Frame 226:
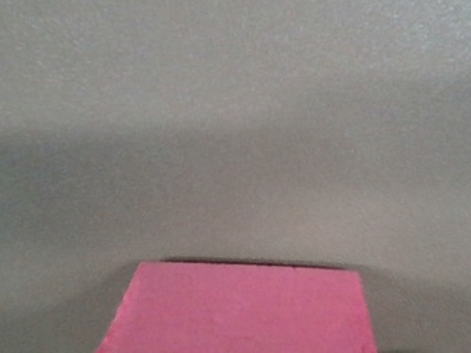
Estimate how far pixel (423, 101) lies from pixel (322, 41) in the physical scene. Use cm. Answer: 3.1 centimetres
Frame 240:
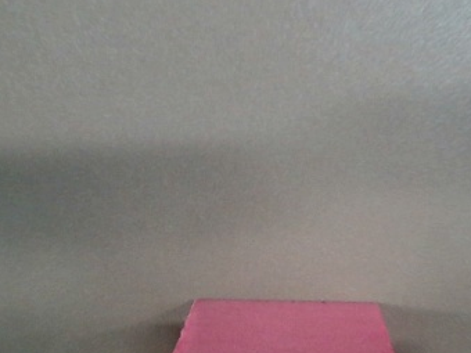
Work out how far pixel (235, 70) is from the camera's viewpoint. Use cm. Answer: 16.2 centimetres
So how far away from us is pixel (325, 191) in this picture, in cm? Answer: 16.5 centimetres
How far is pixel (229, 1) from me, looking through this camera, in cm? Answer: 15.9 centimetres
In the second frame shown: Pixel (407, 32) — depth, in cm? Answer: 15.4 centimetres
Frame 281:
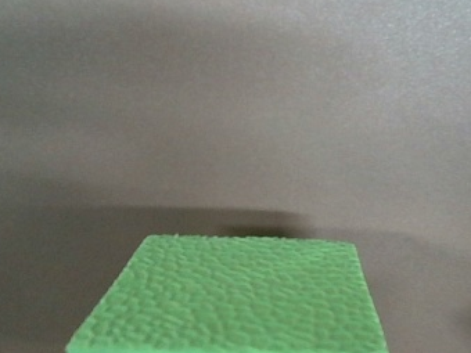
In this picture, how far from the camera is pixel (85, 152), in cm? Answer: 18.3 centimetres
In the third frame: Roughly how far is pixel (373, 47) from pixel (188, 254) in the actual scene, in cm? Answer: 8.7 centimetres
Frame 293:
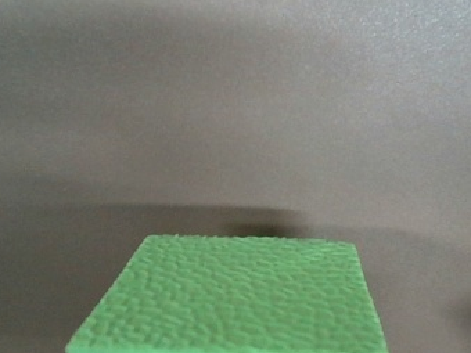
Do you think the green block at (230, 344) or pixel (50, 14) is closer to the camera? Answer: The green block at (230, 344)
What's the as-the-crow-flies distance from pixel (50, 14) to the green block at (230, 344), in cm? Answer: 12.4 centimetres
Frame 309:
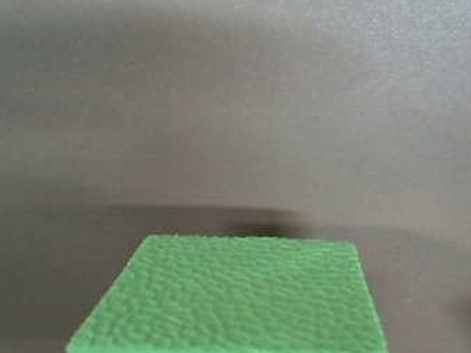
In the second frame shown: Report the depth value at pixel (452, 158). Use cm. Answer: 15.9 centimetres
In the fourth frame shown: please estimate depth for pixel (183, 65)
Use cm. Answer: 17.6 centimetres
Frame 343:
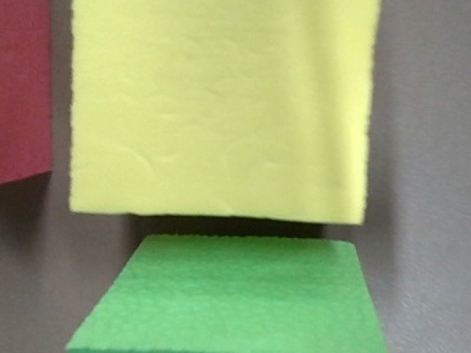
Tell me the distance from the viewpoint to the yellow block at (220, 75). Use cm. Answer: 10.9 centimetres
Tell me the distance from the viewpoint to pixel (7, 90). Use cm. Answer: 14.7 centimetres
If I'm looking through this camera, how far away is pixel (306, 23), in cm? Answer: 10.7 centimetres
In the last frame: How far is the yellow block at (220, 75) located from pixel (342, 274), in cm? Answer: 6.1 centimetres
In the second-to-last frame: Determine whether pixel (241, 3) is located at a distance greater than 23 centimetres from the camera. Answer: No
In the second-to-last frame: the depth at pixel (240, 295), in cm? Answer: 12.0 centimetres
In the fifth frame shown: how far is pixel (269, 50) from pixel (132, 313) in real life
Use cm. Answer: 9.8 centimetres
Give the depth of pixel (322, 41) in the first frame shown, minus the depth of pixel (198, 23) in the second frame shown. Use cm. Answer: -2.3 centimetres
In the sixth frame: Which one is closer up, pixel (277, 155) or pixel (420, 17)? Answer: Pixel (277, 155)
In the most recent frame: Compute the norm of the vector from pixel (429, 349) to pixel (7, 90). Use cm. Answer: 15.2 centimetres
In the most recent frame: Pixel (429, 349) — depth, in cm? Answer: 17.5 centimetres
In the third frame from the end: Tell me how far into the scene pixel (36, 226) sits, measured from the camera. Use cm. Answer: 19.4 centimetres
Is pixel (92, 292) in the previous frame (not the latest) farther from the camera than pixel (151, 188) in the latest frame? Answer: Yes
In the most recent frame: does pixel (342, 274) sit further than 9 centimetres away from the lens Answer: Yes
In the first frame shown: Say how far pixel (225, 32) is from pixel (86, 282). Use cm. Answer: 8.1 centimetres
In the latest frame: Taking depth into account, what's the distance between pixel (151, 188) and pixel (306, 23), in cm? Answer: 4.6 centimetres
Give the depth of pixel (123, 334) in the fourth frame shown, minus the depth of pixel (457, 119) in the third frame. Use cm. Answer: -7.0 centimetres
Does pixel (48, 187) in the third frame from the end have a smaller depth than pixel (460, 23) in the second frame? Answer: No
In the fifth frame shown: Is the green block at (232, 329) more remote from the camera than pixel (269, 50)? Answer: No
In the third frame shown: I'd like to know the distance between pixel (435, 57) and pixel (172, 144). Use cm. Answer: 9.1 centimetres
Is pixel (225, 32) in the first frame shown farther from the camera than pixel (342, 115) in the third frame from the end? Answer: No
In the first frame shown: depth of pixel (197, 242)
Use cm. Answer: 15.2 centimetres
